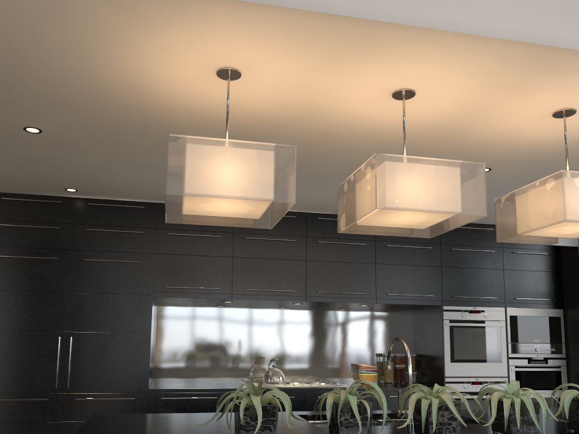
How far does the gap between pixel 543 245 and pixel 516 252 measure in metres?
0.37

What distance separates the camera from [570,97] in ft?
9.33

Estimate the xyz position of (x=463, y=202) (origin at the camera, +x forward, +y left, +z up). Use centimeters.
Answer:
(244, -79, 6)

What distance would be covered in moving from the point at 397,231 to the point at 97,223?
2978 millimetres

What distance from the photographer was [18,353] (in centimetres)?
439

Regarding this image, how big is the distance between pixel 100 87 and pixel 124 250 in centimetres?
228

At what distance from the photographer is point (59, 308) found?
4.54 meters

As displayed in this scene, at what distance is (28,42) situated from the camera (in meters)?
2.38

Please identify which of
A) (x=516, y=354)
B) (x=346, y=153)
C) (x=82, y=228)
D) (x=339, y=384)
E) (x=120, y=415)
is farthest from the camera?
(x=516, y=354)

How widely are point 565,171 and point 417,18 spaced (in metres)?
1.06

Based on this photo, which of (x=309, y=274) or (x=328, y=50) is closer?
(x=328, y=50)

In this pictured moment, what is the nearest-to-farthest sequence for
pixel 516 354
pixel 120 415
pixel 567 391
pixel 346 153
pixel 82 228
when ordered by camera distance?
pixel 567 391
pixel 120 415
pixel 346 153
pixel 82 228
pixel 516 354

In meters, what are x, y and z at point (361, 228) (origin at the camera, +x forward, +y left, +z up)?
(2.89, -0.39, -0.06)

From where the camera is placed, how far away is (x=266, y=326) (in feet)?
18.3

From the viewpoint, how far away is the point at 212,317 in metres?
5.49

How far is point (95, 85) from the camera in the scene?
276cm

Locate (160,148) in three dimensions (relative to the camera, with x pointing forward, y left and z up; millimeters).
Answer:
(3613, 870, 456)

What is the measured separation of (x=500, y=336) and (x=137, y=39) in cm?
462

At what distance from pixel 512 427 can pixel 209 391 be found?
306cm

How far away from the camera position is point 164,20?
2219 mm

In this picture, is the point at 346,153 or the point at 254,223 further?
the point at 346,153

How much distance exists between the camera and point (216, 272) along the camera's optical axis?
492 centimetres

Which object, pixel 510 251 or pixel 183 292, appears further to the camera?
pixel 510 251
